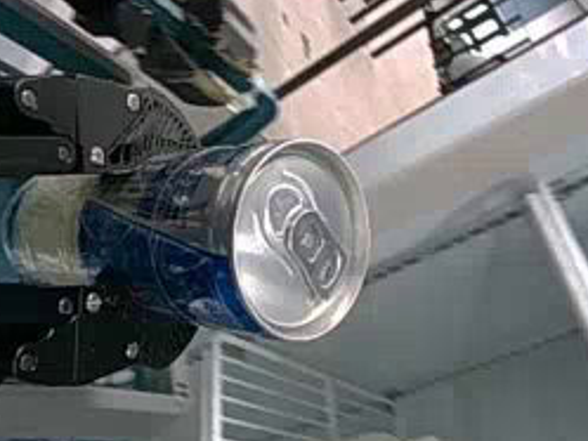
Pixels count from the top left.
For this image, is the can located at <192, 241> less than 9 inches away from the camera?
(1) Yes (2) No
1
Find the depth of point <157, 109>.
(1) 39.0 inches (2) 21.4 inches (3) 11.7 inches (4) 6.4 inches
4
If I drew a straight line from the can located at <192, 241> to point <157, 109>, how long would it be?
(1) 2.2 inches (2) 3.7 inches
1
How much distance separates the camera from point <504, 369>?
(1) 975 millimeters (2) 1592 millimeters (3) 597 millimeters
3
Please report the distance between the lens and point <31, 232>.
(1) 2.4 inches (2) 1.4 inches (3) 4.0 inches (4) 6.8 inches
4
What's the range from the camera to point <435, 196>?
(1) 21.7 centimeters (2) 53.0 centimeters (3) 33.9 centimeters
3
